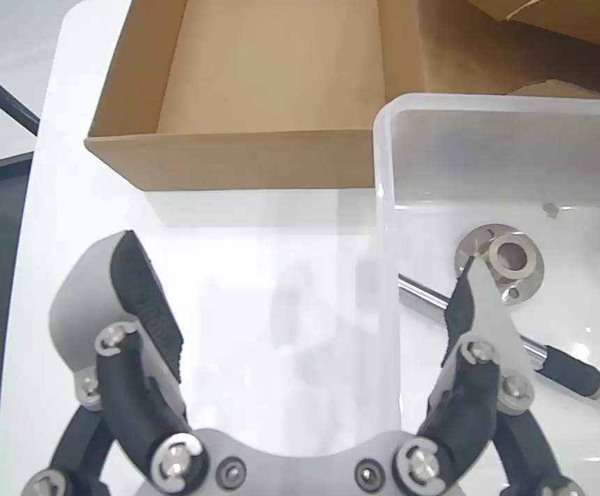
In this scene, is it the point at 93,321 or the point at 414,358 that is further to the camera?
the point at 414,358

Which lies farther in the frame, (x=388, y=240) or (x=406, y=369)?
(x=406, y=369)

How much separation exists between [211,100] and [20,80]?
1.334 metres

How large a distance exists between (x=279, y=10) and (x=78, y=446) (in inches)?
15.33

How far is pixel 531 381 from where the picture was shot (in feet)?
0.277

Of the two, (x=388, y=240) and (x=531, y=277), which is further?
(x=531, y=277)

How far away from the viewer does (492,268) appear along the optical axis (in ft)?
0.715

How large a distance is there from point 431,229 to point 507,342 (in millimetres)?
167

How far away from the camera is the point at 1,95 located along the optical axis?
39.4 cm

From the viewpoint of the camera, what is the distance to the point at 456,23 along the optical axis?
218 mm

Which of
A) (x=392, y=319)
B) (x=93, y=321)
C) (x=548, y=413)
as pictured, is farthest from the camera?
(x=548, y=413)

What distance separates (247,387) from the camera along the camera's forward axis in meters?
0.229

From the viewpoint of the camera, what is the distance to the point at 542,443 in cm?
7.7

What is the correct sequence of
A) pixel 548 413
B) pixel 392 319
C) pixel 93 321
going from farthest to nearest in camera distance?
pixel 548 413, pixel 392 319, pixel 93 321

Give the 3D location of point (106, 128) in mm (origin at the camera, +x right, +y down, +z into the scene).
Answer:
(-144, -89, 236)

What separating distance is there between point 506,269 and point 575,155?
0.077 meters

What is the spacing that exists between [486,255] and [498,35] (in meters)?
0.147

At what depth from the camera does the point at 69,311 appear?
0.081 metres

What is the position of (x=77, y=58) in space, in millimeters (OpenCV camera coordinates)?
(-248, -211, 345)

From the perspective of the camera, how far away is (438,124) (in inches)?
6.82

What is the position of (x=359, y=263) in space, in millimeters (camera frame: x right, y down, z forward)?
(44, 11, 245)

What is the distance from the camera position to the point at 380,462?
6.3 cm

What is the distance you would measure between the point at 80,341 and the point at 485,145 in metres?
0.209
